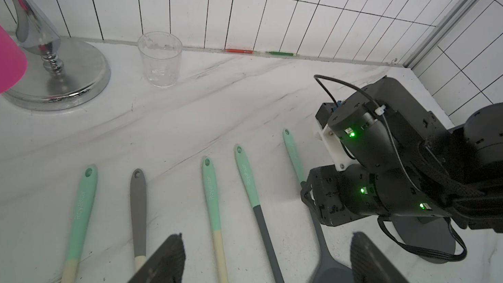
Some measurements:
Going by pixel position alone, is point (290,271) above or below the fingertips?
Point (290,271) appears below the fingertips in the photo.

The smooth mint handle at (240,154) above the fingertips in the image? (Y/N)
Y.

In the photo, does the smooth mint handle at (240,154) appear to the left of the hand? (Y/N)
Y

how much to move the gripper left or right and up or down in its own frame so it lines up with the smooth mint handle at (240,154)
Shift 1.6 inches to the left and 6.2 inches down.

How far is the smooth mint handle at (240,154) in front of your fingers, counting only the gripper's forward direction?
10.5 inches ahead.

